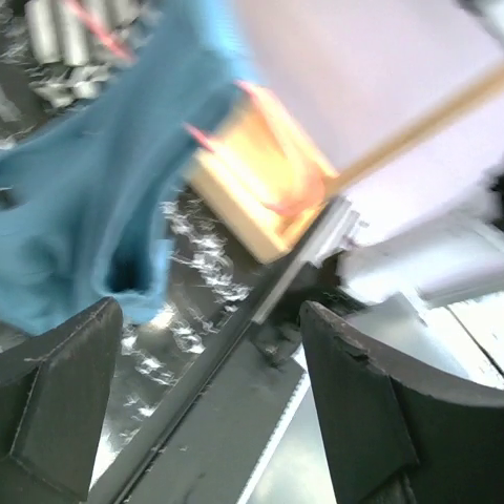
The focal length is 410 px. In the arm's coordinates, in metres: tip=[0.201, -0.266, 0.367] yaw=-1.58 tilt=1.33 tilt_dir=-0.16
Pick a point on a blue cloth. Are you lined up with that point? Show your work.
Blue cloth: at (124, 160)
Going straight down, the gripper lands at: (37, 390)
Gap right in the image ≈ -0.020 m, after correcting for the viewing angle (in raw pixels, the point is right of the landing spot)
Gap up in the image ≈ 0.101 m
Image right, in the arm's axes = (cos(yaw), sin(yaw)) = (cos(-1.58), sin(-1.58)) = (-0.009, -1.000)
Image up, in the arm's axes = (-sin(yaw), cos(yaw)) = (1.000, -0.009)
Move = gap right · image right + gap up · image up = -0.020 · (-0.009, -1.000) + 0.101 · (1.000, -0.009) = (0.101, 0.019) m
New position = tip + move = (0.201, -0.266) + (0.101, 0.019) = (0.302, -0.247) m
Distance to move = √(0.101² + 0.019²) = 0.103 m
Lined up (within 0.02 m)? 0.103 ≥ 0.02, so no
